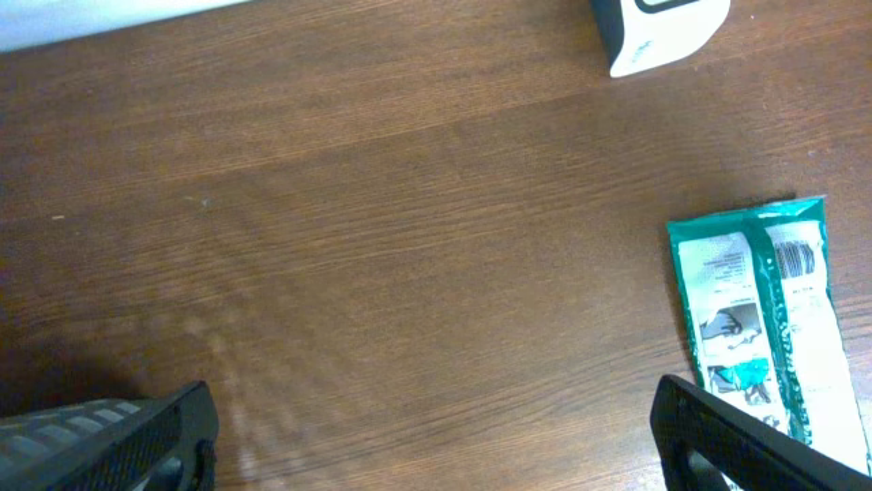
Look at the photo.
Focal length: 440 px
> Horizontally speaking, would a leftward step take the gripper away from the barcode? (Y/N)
Y
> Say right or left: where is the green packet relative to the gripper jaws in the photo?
right
